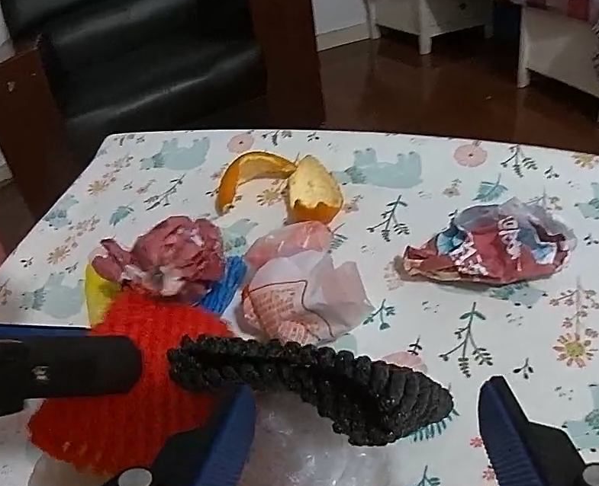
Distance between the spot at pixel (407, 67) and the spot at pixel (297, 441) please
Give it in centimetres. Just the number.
185.6

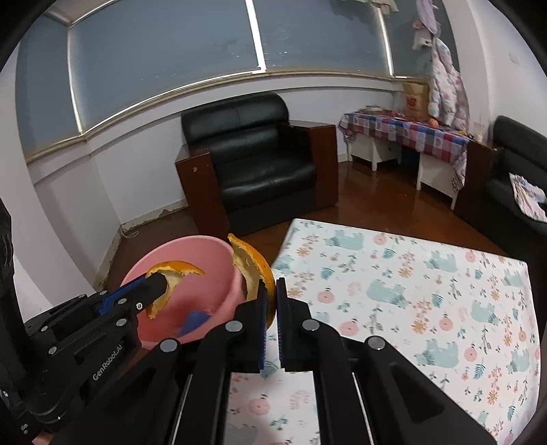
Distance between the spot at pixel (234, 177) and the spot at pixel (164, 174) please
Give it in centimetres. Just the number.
82.1

